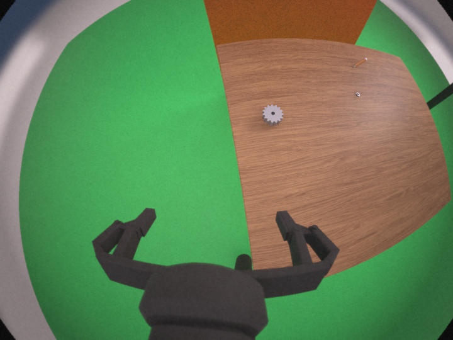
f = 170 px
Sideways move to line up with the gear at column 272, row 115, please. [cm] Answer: Right 9.9 cm.
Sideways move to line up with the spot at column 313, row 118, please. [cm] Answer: Right 19.4 cm.
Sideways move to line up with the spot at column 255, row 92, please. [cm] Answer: Right 7.4 cm.
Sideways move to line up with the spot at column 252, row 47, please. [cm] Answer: Right 8.0 cm.
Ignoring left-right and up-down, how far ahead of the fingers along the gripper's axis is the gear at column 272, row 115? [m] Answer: About 0.208 m.
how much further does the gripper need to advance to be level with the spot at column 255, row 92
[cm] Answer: About 26.0 cm.
